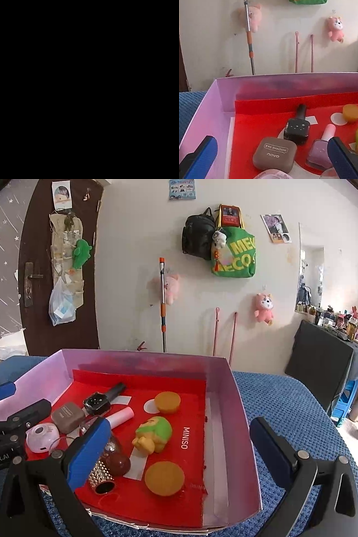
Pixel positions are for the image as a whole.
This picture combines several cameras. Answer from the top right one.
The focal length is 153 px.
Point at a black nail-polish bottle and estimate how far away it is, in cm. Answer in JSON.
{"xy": [297, 129], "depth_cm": 20.2}
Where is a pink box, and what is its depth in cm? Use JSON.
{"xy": [213, 117], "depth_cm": 21.1}
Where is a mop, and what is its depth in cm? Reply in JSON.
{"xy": [249, 38], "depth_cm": 108.9}
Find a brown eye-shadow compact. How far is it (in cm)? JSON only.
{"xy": [275, 156], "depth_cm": 16.6}
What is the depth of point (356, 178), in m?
0.064
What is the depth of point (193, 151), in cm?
13.2
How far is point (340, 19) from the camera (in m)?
1.140
